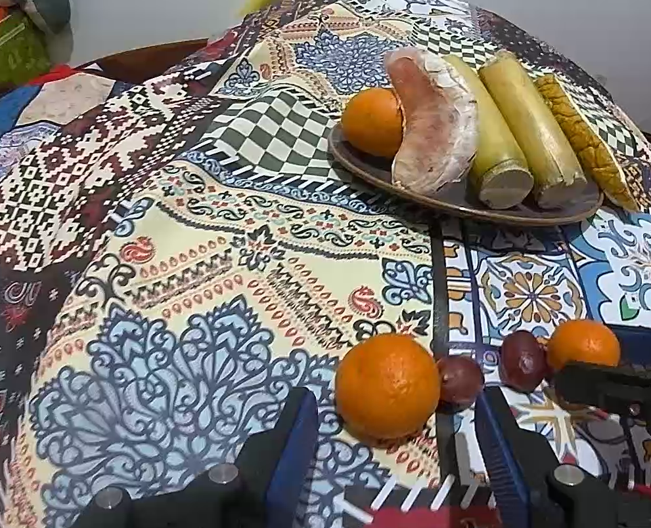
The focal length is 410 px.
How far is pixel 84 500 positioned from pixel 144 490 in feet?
0.076

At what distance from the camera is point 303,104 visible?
0.297 metres

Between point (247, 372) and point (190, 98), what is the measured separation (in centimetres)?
24.6

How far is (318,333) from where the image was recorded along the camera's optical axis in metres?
0.163

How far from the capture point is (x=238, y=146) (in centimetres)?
23.5

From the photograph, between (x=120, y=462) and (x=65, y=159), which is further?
(x=65, y=159)

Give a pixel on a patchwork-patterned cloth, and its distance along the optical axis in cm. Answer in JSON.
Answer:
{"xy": [201, 266], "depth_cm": 17.8}

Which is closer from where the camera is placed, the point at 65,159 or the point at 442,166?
the point at 442,166

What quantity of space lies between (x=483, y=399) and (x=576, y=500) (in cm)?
4.4

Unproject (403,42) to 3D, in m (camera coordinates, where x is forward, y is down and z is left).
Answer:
(0.401, -0.251, -0.076)

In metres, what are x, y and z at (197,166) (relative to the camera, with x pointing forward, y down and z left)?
(0.211, -0.053, 0.072)

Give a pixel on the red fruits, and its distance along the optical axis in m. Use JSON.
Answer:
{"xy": [462, 379], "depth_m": 0.135}

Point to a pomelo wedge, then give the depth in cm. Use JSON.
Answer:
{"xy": [434, 125], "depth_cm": 20.4}

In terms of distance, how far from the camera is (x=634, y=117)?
4.747 feet

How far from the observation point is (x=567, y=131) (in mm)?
215

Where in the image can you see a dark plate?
(464, 204)

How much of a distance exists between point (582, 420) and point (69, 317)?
8.60 inches

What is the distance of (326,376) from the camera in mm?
151

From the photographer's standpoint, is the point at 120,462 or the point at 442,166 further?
the point at 442,166

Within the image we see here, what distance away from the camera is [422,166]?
0.667ft

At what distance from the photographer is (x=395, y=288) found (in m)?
0.184
